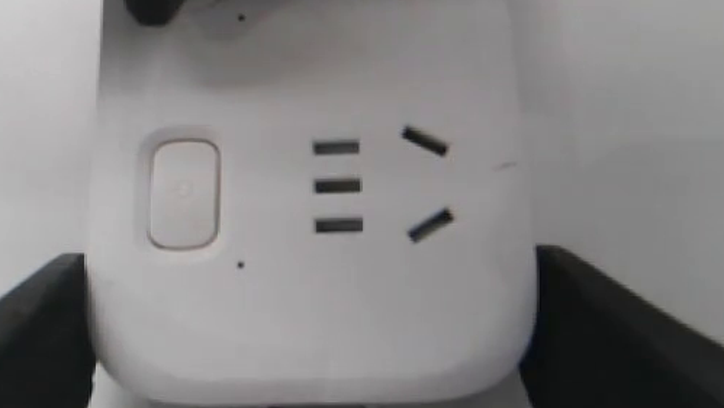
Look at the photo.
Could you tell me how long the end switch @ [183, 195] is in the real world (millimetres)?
17 millimetres

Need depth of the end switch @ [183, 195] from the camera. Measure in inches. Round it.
4 inches

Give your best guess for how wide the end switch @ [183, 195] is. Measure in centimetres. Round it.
1 centimetre

